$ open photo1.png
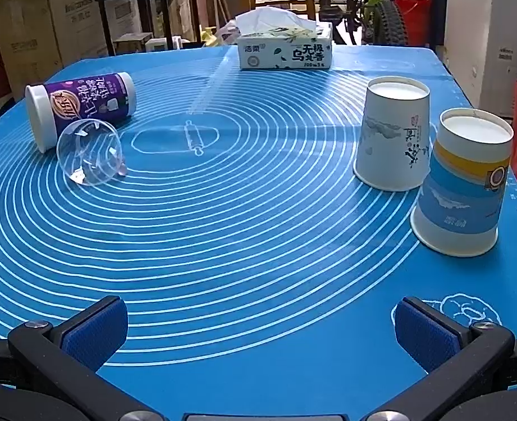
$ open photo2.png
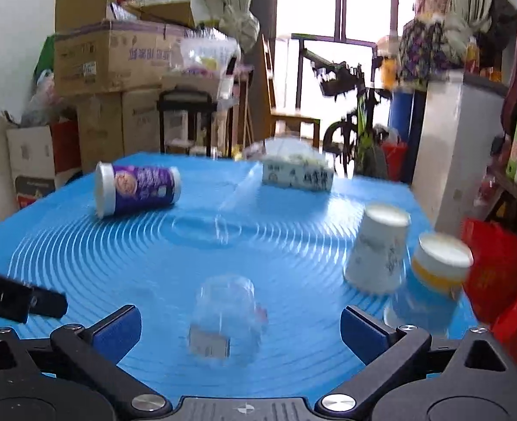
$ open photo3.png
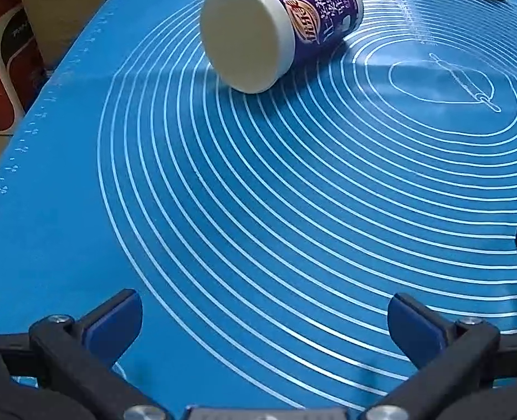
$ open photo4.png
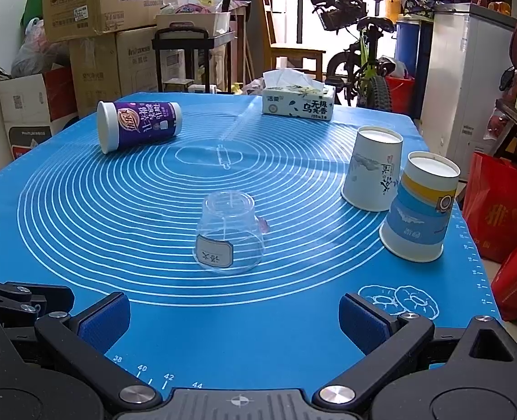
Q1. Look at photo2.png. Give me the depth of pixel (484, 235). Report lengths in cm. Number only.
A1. 89.6

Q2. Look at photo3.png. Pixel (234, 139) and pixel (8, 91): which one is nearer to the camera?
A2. pixel (234, 139)

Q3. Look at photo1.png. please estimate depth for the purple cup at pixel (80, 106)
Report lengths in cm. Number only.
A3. 43.6

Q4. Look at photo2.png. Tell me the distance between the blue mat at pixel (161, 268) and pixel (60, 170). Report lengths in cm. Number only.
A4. 99.9

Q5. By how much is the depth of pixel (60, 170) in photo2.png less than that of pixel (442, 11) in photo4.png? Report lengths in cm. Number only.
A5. 33.9

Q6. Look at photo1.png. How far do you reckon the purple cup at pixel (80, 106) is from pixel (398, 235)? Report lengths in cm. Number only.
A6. 36.1

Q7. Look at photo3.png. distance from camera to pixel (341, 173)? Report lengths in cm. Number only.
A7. 25.0

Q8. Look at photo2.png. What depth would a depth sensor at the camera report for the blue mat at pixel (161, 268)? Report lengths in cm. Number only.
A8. 34.3

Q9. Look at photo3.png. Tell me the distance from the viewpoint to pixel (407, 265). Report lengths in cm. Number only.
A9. 20.9

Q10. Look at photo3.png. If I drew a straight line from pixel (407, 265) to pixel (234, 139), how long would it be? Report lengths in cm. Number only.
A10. 13.7

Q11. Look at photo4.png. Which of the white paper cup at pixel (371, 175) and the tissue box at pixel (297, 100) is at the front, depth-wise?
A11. white paper cup

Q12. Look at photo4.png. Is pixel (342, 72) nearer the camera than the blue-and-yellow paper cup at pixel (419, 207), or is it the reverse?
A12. blue-and-yellow paper cup at pixel (419, 207)

